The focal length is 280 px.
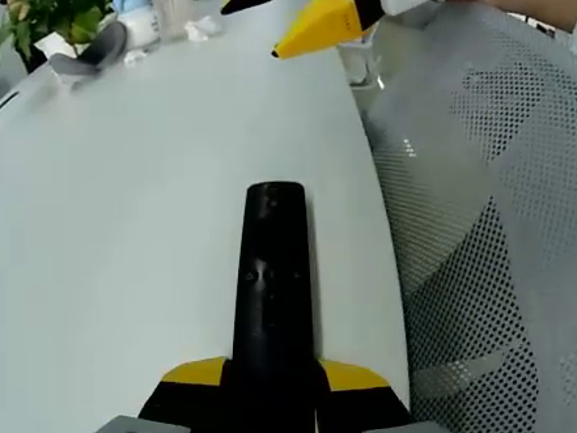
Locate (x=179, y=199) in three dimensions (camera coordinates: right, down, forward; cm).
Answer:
(-7.9, -1.3, 19.0)

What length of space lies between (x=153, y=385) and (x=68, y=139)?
0.309 meters

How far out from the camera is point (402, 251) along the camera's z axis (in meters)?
0.189

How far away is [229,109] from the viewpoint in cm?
26.6

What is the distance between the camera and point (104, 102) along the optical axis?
0.999 ft

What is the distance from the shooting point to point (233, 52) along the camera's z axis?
38.1 centimetres

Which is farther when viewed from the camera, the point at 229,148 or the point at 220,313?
the point at 229,148

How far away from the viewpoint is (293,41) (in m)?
0.117

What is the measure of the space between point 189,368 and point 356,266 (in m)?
0.107

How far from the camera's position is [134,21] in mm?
403

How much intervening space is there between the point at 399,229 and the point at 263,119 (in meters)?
0.157

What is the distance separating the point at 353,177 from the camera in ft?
0.669

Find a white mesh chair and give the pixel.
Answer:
(526, 251)

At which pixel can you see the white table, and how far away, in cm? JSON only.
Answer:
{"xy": [83, 225], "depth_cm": 17.4}

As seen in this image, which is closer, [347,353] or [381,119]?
[347,353]

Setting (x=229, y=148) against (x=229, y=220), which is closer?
(x=229, y=220)

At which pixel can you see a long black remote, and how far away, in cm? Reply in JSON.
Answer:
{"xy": [271, 291], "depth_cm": 12.0}

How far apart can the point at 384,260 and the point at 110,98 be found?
0.396 metres

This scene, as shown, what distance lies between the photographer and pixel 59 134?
0.870ft

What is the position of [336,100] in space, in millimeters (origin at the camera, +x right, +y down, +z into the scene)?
(53, -126, 279)
